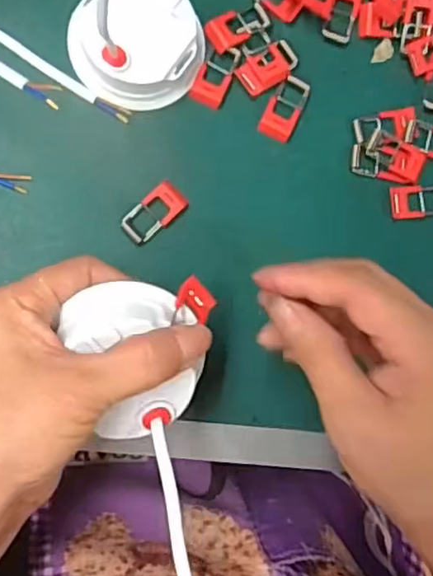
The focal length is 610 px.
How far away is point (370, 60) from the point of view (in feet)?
1.163

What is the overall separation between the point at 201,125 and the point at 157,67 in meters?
0.041

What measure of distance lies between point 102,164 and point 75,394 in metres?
0.148

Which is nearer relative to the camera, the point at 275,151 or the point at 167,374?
the point at 167,374

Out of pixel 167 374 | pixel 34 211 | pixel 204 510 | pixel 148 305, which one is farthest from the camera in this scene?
pixel 204 510

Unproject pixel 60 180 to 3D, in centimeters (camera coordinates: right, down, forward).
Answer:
(-8.3, -5.7, 32.0)

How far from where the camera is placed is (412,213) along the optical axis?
0.351m

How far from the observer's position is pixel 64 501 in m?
0.368

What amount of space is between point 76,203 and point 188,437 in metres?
0.138

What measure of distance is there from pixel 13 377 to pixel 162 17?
20.0 centimetres

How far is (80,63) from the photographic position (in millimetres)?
324

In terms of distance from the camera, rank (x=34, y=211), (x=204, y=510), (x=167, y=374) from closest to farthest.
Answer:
(x=167, y=374), (x=34, y=211), (x=204, y=510)

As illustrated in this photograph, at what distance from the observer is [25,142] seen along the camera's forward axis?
31.7 centimetres

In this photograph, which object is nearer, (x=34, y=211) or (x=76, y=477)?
(x=34, y=211)

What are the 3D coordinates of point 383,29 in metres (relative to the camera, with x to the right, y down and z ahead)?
(0.095, -0.149, 0.352)

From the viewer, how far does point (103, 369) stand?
0.746 feet

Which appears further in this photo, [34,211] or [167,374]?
[34,211]

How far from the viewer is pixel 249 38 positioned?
1.109ft

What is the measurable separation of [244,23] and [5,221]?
0.556 ft

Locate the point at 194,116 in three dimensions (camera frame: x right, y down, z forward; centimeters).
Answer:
(-1.3, -9.5, 33.6)

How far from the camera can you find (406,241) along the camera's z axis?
353 millimetres

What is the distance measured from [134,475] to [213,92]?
9.53 inches

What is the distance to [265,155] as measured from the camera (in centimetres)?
34.2
